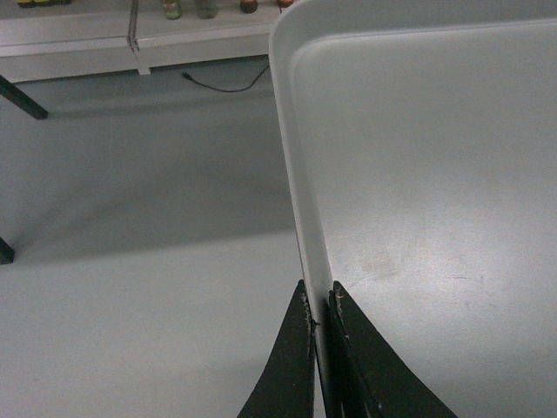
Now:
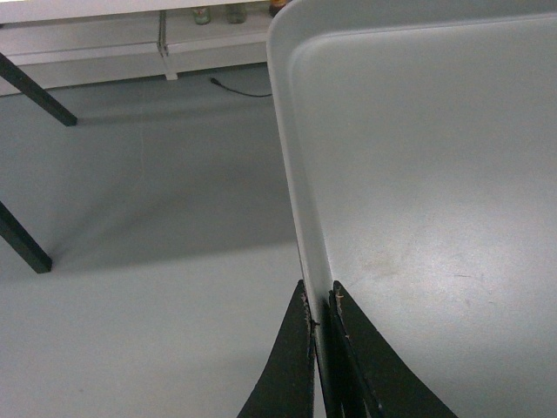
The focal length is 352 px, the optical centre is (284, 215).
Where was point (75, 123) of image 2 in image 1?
[45, 116]
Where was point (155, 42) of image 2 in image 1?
[125, 36]
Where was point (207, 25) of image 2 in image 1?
[178, 20]
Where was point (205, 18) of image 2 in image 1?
[176, 13]
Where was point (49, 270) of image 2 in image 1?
[11, 261]
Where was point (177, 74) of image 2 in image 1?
[150, 69]
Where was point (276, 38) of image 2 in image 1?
moved
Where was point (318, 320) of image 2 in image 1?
on the gripper
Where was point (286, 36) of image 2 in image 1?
moved
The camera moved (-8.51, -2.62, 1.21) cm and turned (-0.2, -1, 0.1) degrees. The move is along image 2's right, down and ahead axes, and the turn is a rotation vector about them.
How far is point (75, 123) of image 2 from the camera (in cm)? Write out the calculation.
In image 1: (45, 116)
Lens distortion: small
Corrected for the turn = (45, 116) rotated by (0.2, 1, -0.1) degrees = (53, 116)
Parallax in x = 53 - 75 = -22 px
Pixels from centre = 53 - 284 = -231 px
Depth = (focal length × move right - pixels from centre × move ahead) / parallax = (352 × (-8.51) - (-231) × 1.21) / (-22) = (-2995.52 - (-279.51)) / (-22) = -2716.01 / (-22) = 123.5 cm
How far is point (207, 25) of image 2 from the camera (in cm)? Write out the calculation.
In image 1: (178, 20)
Lens distortion: small
Corrected for the turn = (178, 20) rotated by (0.2, 1, -0.1) degrees = (184, 20)
Parallax in x = 184 - 207 = -23 px
Pixels from centre = 184 - 284 = -100 px
Depth = (focal length × move right - pixels from centre × move ahead) / parallax = (352 × (-8.51) - (-100) × 1.21) / (-23) = (-2995.52 - (-121)) / (-23) = -2874.52 / (-23) = 125.0 cm
